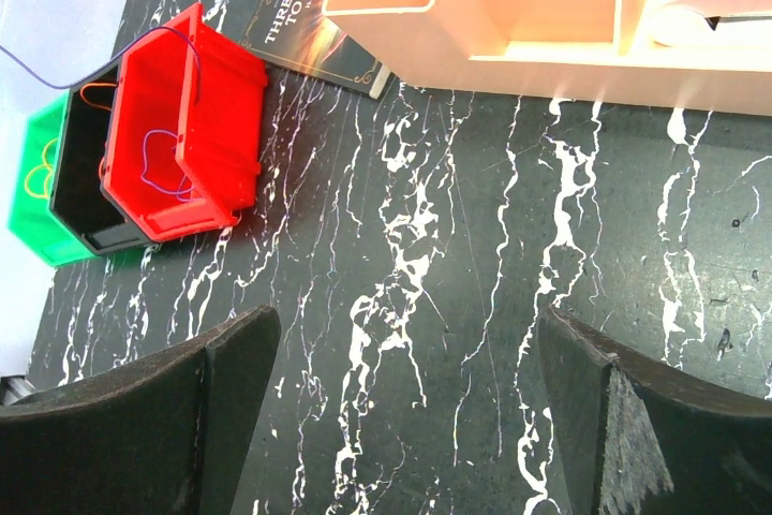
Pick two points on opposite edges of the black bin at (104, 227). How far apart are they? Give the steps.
Physical span ≈ 18.2 cm
Edges: (75, 87), (105, 254)
Span in the image = √((105 − 75)² + (254 − 87)²) = 170 px
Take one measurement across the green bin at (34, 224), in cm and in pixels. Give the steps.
Physical span ≈ 18.3 cm
Edges: (32, 116), (54, 266)
Span in the image = √((54 − 32)² + (266 − 116)²) = 152 px
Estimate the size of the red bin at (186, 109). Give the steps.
Physical span ≈ 18.8 cm
Edges: (167, 239), (207, 27)
Span in the image = √((207 − 167)² + (239 − 27)²) = 216 px
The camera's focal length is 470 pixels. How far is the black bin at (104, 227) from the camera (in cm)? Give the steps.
Distance from the camera = focal length × physical span ÷ span in the image = 470 × 18.2 ÷ 170 = 50.3 cm
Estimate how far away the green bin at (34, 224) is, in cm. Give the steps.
Distance from the camera = focal length × physical span ÷ span in the image = 470 × 18.3 ÷ 152 = 56.6 cm
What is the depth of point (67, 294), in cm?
60.8
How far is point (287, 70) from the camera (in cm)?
42.6
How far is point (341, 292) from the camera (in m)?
0.345
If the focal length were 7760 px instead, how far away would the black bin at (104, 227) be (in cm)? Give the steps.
Distance from the camera = focal length × physical span ÷ span in the image = 7760 × 18.2 ÷ 170 = 830.8 cm
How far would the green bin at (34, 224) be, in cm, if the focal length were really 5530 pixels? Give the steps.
Distance from the camera = focal length × physical span ÷ span in the image = 5530 × 18.3 ÷ 152 = 665.8 cm
